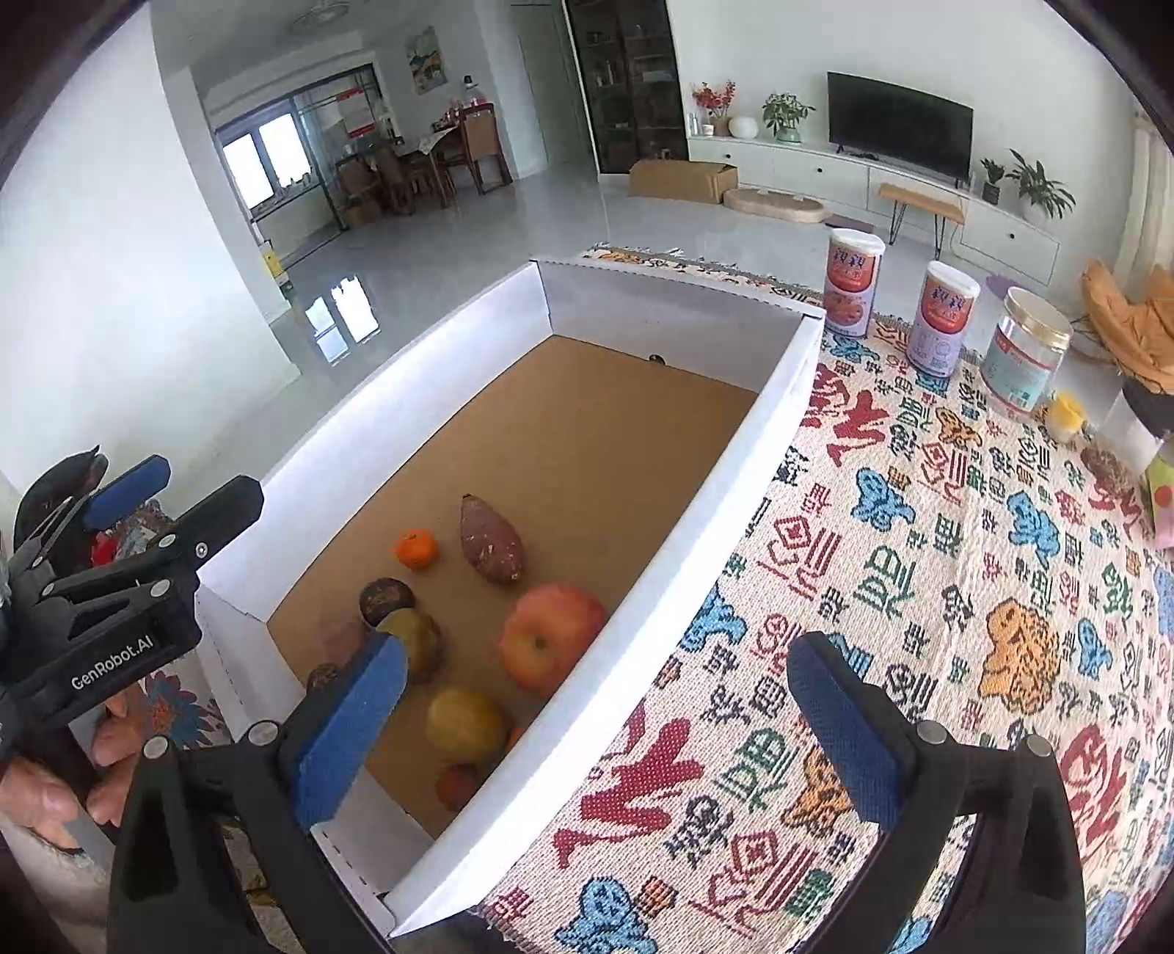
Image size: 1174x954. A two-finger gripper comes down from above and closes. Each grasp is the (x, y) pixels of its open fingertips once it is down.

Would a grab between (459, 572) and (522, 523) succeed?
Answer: Yes

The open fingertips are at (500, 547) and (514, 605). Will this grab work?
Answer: No

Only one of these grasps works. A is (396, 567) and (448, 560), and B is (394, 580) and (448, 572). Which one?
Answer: A

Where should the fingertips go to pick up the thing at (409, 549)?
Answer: [[396, 594], [440, 517]]

